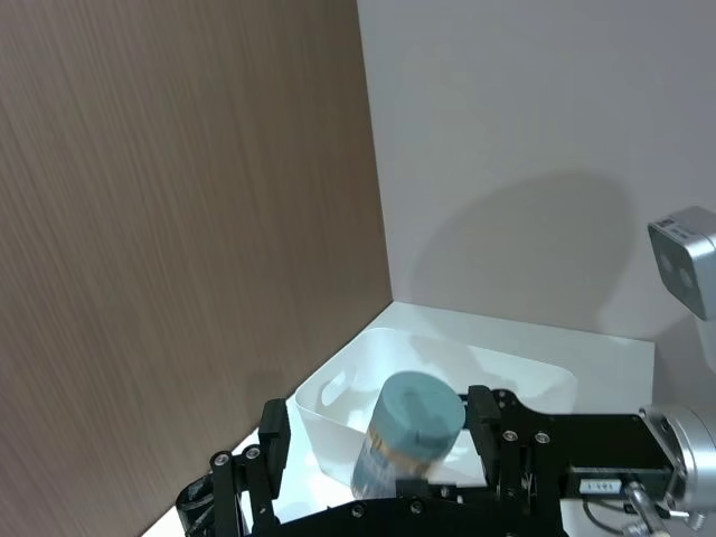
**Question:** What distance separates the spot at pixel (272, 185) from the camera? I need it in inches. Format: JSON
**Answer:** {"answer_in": 25.1}

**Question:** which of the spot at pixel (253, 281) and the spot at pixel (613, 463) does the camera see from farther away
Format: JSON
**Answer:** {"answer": "spot at pixel (253, 281)"}

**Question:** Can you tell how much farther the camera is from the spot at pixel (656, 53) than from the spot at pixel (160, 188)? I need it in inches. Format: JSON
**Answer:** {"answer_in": 3.0}

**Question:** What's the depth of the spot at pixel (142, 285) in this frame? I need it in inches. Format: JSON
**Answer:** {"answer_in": 19.3}

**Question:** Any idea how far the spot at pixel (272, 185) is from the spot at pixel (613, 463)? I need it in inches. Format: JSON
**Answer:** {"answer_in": 20.7}

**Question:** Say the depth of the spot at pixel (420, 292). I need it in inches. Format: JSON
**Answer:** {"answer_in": 36.7}

